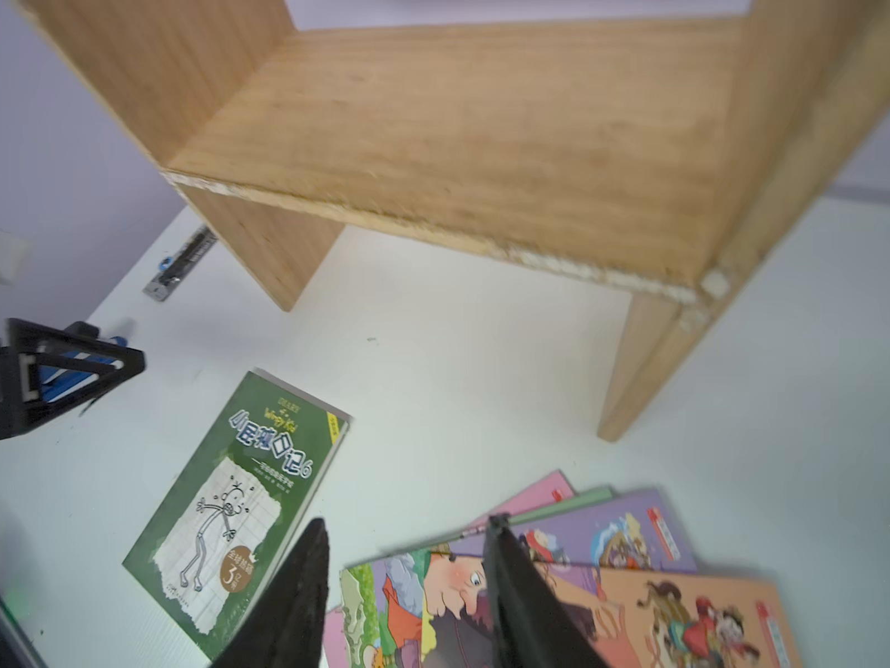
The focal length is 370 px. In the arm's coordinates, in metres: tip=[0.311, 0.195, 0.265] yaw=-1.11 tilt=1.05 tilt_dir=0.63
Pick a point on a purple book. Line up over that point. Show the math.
Purple book: at (628, 532)
Going straight down, the gripper lands at: (489, 566)
Error right in the image ≈ 0.105 m
Error up in the image ≈ 0.021 m
Image right, in the arm's axes = (cos(yaw), sin(yaw)) = (cos(-1.11), sin(-1.11)) = (0.445, -0.896)
Image up, in the arm's axes = (-sin(yaw), cos(yaw)) = (0.896, 0.445)
Move = error right × image right + error up × image up = 0.105 × (0.445, -0.896) + 0.021 × (0.896, 0.445) = (0.066, -0.085) m
New position = tip + move = (0.311, 0.195) + (0.066, -0.085) = (0.377, 0.110) m
Length of the move = √(0.066² + (-0.085)²) = 0.108 m
Lined up before the move (within 0.02 m)? 0.108 ≥ 0.02, so no
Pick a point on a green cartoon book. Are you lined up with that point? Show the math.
Green cartoon book: at (205, 555)
Going straight down, the gripper lands at: (489, 566)
Error right in the image ≈ -0.264 m
Error up in the image ≈ 0.007 m
Image right, in the arm's axes = (cos(yaw), sin(yaw)) = (cos(-1.11), sin(-1.11)) = (0.445, -0.896)
Image up, in the arm's axes = (-sin(yaw), cos(yaw)) = (0.896, 0.445)
Move = error right × image right + error up × image up = -0.264 × (0.445, -0.896) + 0.007 × (0.896, 0.445) = (-0.111, 0.240) m
New position = tip + move = (0.311, 0.195) + (-0.111, 0.240) = (0.200, 0.435) m
Length of the move = √((-0.111)² + 0.240²) = 0.264 m
Lined up (within 0.02 m)? 0.264 ≥ 0.02, so no
